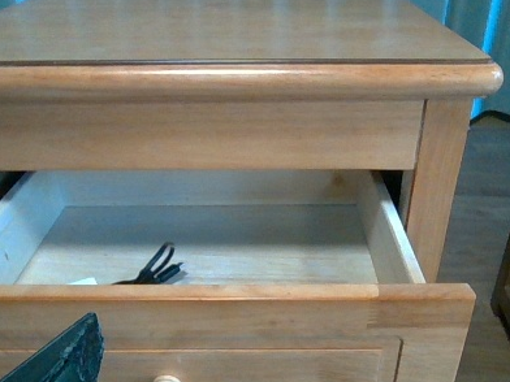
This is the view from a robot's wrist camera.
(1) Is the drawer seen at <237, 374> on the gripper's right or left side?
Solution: Left, no doubt.
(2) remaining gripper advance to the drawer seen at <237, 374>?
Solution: 0.156 m from the fingertips.
